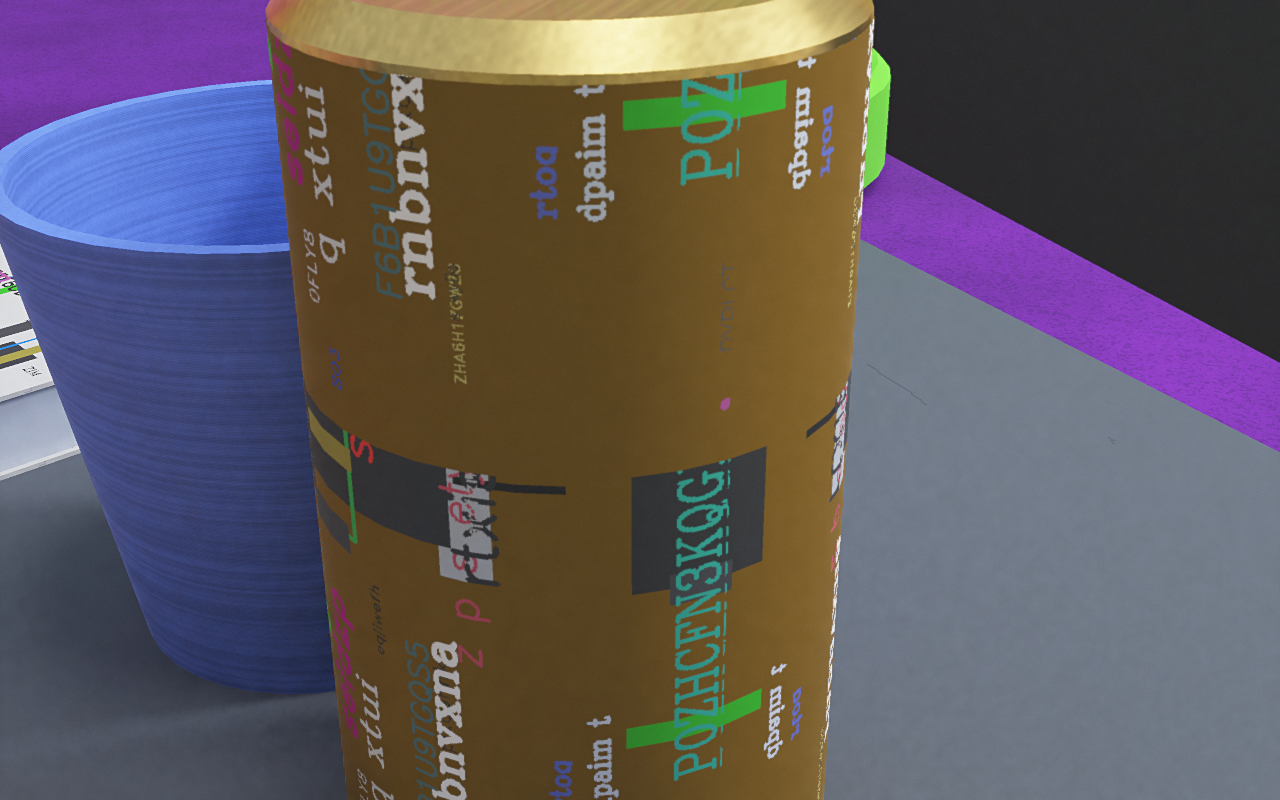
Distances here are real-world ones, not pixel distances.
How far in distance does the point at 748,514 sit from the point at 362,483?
0.043 metres

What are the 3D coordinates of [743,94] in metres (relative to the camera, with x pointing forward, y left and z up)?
(0.150, -0.010, 0.029)

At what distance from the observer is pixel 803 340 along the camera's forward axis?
0.169 m

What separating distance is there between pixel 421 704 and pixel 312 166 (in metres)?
0.063

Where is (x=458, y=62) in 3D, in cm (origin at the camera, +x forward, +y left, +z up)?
(14.6, 1.7, 3.1)

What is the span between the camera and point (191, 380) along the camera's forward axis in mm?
220

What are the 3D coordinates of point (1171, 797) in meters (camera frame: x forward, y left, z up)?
(0.233, -0.078, -0.058)

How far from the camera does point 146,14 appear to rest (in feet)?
2.284

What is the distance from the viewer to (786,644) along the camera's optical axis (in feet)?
0.610

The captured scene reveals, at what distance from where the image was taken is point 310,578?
9.50 inches

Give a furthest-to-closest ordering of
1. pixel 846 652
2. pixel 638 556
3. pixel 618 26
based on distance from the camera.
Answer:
1. pixel 846 652
2. pixel 638 556
3. pixel 618 26

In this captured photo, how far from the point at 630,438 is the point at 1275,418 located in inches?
9.04

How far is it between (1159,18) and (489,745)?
2.241ft

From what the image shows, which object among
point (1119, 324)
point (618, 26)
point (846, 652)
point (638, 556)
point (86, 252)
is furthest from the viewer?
point (1119, 324)

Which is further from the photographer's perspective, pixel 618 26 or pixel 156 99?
pixel 156 99

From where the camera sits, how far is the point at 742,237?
0.516 feet

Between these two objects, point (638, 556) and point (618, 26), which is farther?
point (638, 556)

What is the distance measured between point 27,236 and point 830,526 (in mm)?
117

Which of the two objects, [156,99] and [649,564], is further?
[156,99]

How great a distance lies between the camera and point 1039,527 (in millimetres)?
302

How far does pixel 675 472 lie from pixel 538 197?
0.110 ft

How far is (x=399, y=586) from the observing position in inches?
6.96

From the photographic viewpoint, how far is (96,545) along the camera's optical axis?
0.972 ft
